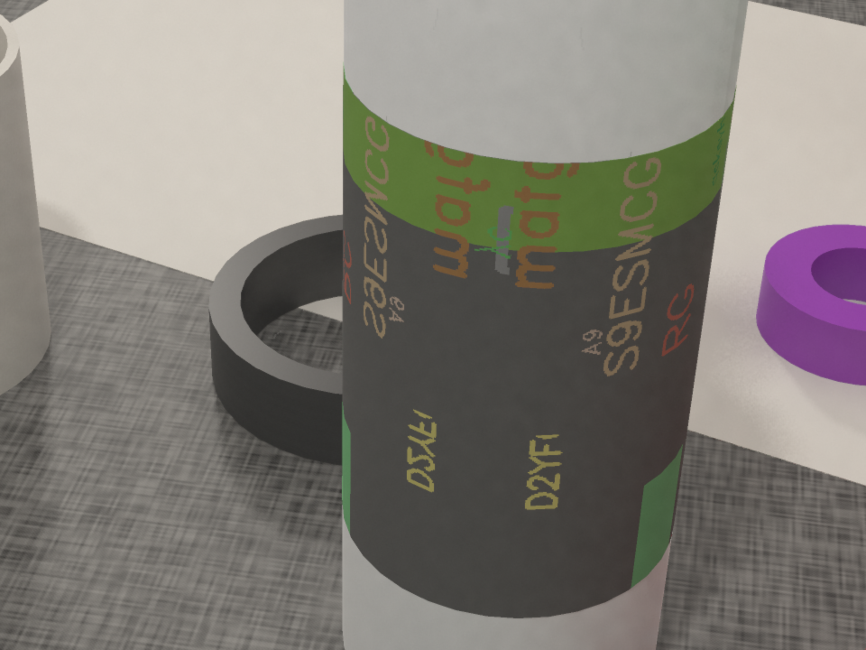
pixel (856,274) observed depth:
545 millimeters
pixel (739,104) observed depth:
659 millimeters
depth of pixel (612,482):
357 millimeters
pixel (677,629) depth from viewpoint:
428 millimeters
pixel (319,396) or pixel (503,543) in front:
pixel (503,543)
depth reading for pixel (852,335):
504 millimeters
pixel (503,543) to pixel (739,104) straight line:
339 millimeters
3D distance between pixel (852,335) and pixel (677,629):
121 millimeters
